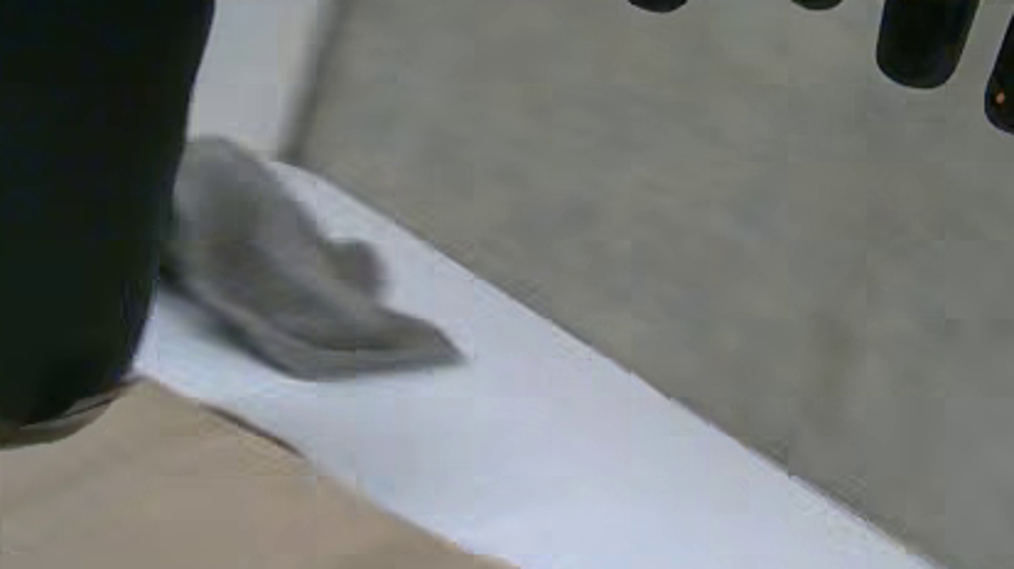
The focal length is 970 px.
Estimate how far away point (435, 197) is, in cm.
92.0
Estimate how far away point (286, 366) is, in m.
0.525
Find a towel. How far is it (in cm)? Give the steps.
Location: (295, 295)
Opposite edges: (248, 347), (332, 241)
Apparent size = sqrt((332 - 248)^2 + (347 - 241)^2) = 135 px
True size ≈ 8.2 cm
Depth = focal length * true size / apparent size = 970 * 8.2 / 135 = 58.9 cm
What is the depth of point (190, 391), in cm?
46.5
